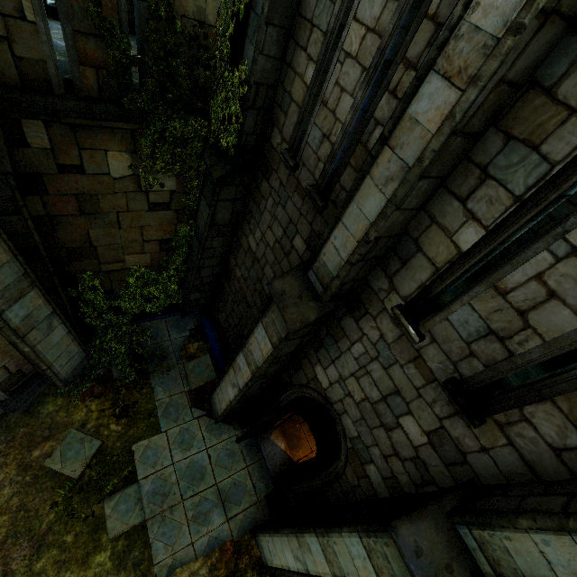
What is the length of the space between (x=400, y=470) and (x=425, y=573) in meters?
1.15

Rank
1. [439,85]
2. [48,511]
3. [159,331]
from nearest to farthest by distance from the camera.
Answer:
[439,85]
[48,511]
[159,331]

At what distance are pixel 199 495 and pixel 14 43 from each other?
878cm

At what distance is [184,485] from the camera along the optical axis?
22.3 ft

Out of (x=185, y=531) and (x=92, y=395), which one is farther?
(x=92, y=395)

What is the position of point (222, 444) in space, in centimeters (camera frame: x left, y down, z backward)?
(174, 408, -756)

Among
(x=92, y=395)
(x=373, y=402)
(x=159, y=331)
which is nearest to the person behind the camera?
(x=373, y=402)

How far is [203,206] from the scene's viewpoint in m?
6.55

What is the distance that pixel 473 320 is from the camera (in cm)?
278

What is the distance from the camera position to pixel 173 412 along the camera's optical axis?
7594 mm

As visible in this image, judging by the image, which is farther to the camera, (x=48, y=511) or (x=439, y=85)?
(x=48, y=511)

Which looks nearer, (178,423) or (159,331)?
(178,423)

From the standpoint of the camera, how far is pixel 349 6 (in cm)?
342

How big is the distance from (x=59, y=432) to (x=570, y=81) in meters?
9.99

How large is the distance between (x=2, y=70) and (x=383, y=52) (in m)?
5.08

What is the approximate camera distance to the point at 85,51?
13.8ft

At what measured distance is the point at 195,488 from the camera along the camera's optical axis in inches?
270

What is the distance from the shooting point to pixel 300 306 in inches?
161

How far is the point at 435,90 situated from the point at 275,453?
8.08 meters

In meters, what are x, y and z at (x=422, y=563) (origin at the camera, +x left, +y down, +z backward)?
(-1.31, 2.69, -2.82)

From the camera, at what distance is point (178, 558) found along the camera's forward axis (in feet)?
19.9

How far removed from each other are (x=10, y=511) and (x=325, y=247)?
27.1 ft

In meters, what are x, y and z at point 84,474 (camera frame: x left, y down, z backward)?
(4.58, 4.17, -6.47)
